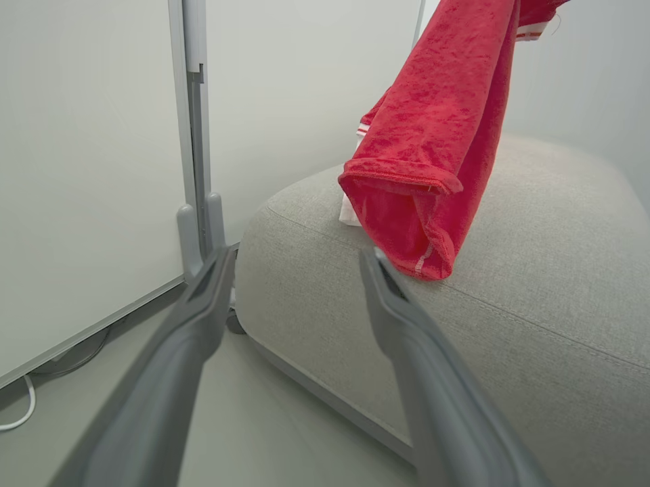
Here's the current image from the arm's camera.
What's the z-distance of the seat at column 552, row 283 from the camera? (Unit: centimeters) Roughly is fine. 34
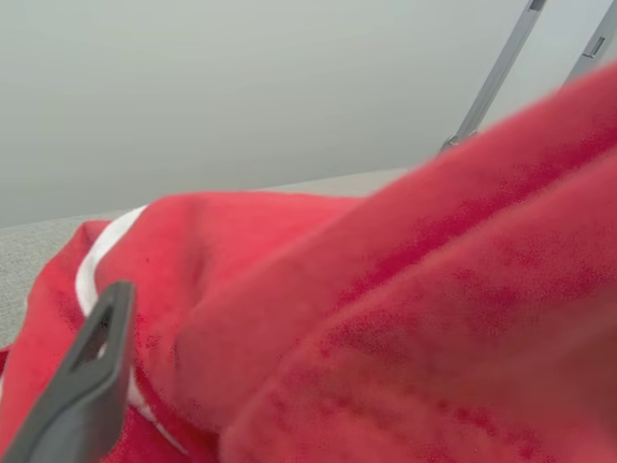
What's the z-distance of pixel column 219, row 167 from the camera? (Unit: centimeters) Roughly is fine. 75
